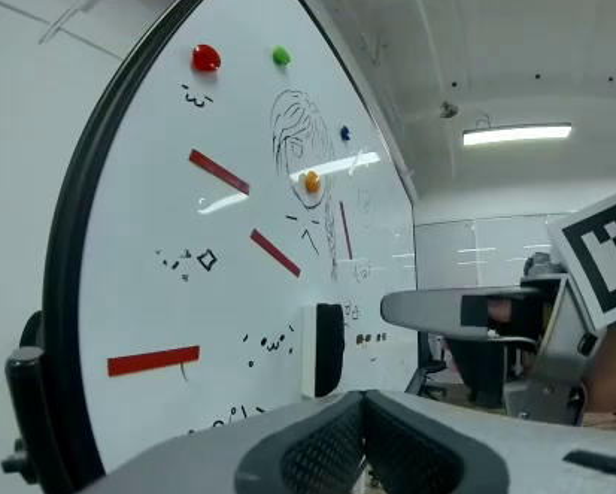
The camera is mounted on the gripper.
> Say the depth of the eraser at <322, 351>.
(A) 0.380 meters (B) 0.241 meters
(B) 0.241 meters
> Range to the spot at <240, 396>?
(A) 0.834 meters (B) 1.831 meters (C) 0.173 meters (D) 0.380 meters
(C) 0.173 meters
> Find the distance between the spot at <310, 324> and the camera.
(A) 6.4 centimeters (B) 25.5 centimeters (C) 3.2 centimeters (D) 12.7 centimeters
(B) 25.5 centimeters
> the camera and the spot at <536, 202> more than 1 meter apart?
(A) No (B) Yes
(B) Yes
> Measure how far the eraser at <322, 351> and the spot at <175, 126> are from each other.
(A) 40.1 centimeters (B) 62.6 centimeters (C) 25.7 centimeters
(C) 25.7 centimeters
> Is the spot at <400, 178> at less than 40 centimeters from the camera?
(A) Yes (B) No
(B) No
